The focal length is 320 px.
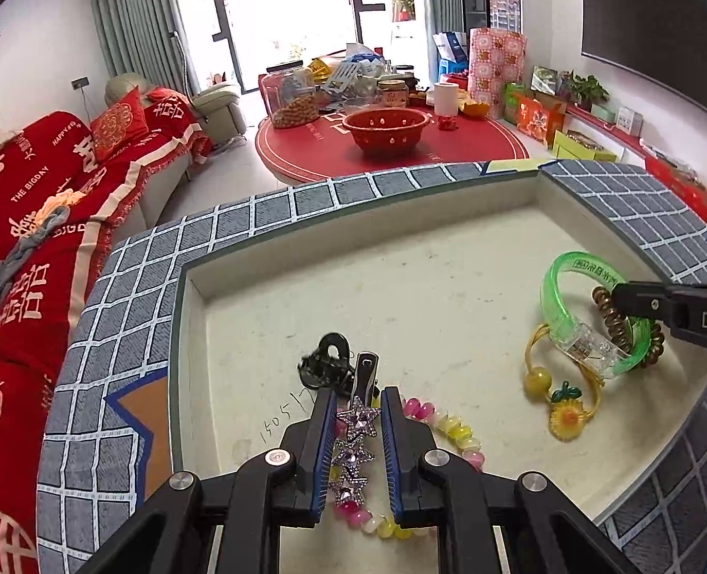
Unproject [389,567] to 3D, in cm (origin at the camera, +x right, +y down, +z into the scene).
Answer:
(1.4, 11.0, 8.8)

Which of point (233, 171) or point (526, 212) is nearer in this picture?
point (526, 212)

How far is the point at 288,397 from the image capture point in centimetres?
14.9

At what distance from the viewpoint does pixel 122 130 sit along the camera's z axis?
51.70 inches

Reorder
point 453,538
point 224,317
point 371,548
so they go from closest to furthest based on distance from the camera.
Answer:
1. point 453,538
2. point 371,548
3. point 224,317

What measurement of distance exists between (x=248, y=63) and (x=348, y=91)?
12.109ft

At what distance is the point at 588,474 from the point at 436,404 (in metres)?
0.087

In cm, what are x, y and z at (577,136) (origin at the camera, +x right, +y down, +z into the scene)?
(133.6, -95.2, 141.6)

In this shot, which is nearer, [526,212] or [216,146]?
[526,212]

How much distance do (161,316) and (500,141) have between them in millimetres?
775

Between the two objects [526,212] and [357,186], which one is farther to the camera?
[357,186]

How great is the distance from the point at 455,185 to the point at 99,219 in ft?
3.431

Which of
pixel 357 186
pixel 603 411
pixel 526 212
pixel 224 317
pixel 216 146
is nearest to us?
pixel 603 411

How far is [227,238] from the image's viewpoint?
0.269 metres

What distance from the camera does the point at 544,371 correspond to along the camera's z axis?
5.00 inches

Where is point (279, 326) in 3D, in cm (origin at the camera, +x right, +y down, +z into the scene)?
(-4.4, 2.3, 18.2)

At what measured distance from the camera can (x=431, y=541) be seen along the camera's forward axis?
0.094m

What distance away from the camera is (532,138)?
177.2cm

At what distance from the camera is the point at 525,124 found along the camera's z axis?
5.894 ft

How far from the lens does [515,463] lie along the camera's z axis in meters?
0.110

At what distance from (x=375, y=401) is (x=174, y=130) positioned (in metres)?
1.933

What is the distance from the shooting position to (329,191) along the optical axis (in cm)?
29.5

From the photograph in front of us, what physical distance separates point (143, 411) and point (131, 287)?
140 millimetres
